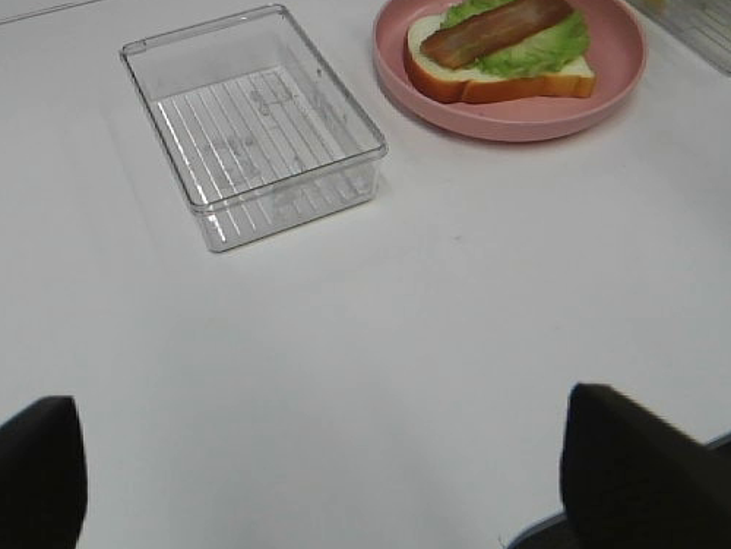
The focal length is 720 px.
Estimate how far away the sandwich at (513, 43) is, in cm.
55.0
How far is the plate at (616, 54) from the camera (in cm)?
54.1
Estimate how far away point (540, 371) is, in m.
0.40
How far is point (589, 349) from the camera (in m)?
0.41
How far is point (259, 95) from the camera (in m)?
0.57
